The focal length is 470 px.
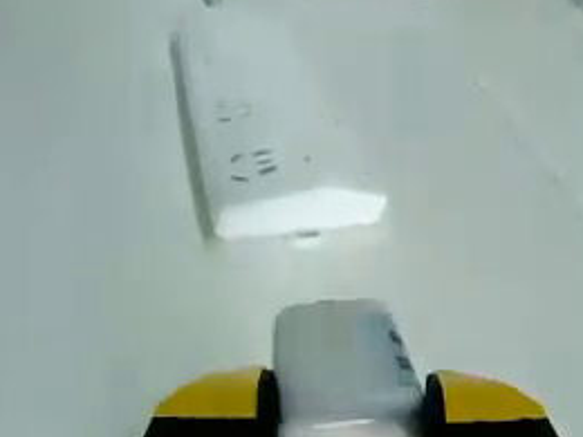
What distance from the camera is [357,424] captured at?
93 mm

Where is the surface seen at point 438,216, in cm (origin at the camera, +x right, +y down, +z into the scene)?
(9.2, -0.1, 28.9)

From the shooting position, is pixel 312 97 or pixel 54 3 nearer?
pixel 312 97

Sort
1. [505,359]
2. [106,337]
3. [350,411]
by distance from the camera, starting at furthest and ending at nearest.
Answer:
[505,359] → [106,337] → [350,411]

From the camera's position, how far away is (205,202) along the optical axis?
10.04 inches

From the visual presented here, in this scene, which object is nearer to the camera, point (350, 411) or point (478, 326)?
point (350, 411)

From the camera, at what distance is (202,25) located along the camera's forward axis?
33.4 cm

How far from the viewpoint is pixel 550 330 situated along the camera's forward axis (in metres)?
0.246

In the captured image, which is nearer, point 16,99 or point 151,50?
point 16,99

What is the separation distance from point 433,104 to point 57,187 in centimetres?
30.0

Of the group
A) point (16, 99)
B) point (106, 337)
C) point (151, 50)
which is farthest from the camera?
point (151, 50)

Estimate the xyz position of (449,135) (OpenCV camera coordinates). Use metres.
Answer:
(0.124, -0.065, 0.355)

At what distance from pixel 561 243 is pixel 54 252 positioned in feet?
1.050

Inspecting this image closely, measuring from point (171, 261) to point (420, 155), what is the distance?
192 millimetres

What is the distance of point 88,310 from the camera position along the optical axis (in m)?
0.198

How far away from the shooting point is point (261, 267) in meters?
0.237

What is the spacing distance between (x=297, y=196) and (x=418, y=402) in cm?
14.3

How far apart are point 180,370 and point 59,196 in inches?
4.50

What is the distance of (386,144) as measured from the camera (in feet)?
1.066

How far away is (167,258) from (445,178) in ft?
0.644

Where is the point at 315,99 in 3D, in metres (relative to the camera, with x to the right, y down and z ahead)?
(0.014, -0.075, 0.291)

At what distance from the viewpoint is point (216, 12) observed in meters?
0.348

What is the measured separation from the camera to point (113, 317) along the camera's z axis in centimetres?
20.0
